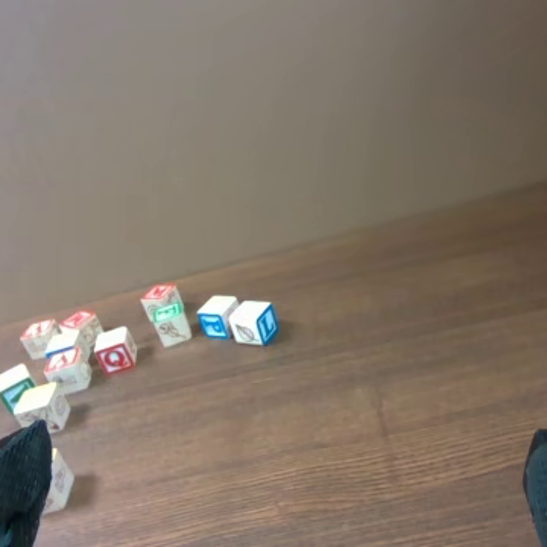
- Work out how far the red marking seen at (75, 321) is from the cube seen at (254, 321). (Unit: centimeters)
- 21.3 centimetres.
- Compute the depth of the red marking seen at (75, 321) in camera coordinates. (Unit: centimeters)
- 52.5 centimetres.
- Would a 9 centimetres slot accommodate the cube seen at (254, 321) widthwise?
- Yes.
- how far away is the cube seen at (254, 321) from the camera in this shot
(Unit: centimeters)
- 44.5 centimetres.
